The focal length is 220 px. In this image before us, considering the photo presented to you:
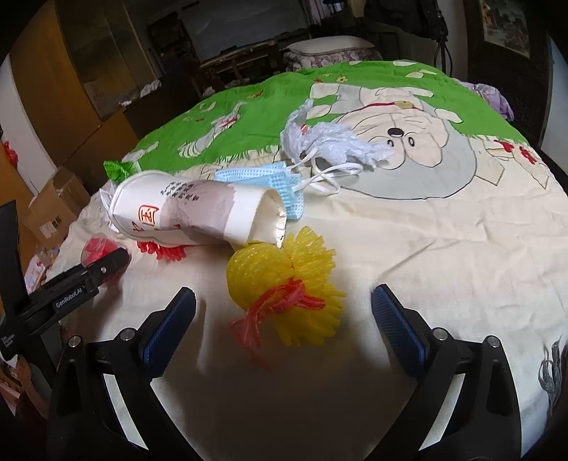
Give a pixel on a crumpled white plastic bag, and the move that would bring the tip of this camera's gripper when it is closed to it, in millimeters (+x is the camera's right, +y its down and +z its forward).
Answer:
[329,141], offset (35, -105, 33)

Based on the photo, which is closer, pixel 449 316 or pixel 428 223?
pixel 449 316

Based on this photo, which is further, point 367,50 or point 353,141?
point 367,50

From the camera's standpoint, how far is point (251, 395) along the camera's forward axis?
8.5 cm

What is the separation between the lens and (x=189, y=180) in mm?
99

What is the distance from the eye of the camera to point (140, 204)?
0.092 m

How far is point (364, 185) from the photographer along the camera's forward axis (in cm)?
15.6

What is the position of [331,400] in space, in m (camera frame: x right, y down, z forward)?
(0.021, 0.080, 0.076)

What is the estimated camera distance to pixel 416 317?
7.0cm

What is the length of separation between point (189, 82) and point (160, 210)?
1922mm

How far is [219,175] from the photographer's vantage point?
161mm

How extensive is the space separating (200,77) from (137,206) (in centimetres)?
191.0

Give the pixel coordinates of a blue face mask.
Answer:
[269,184]

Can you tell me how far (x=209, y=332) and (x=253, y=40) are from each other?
3.984m

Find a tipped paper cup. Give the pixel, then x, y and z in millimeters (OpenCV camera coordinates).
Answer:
[199,216], at (-37, -5, 90)

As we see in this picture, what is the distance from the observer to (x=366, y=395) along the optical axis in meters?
0.072

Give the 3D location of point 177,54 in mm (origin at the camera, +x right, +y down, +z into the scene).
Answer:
(-1820, -2947, 2489)

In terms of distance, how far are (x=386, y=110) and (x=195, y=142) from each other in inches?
11.83

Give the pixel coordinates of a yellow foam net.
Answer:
(287, 279)

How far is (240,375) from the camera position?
9.4 centimetres

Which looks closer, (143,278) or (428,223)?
(428,223)
